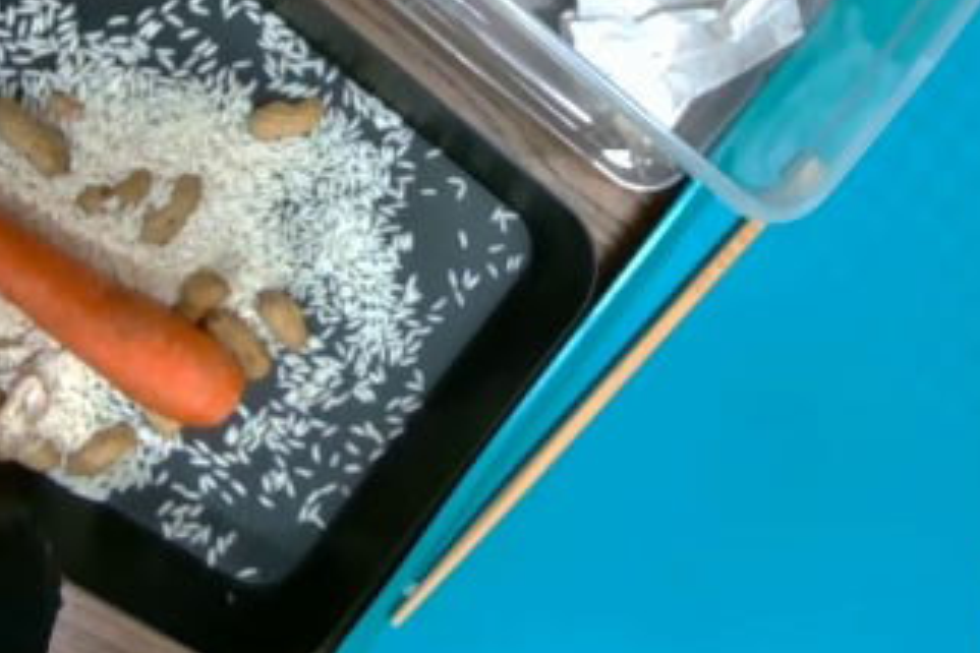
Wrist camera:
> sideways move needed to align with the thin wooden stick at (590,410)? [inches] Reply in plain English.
The side offset from the fingertips to the thin wooden stick at (590,410) works out to 0.9 inches to the right.
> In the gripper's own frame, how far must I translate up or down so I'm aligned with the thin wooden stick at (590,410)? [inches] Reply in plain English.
The up/down offset of the thin wooden stick at (590,410) from the tool axis, in the tool frame, is 6.5 inches down.
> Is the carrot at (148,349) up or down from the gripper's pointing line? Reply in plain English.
For pointing at the carrot at (148,349), the required vertical shift in gripper coordinates is down.
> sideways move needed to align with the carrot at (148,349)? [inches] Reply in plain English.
The side offset from the fingertips to the carrot at (148,349) works out to 4.6 inches to the left.
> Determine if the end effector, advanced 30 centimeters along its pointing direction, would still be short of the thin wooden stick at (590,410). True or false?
false
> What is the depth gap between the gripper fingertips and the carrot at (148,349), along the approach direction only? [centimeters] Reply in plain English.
The axial distance from the jaws to the carrot at (148,349) is 18.5 centimeters.
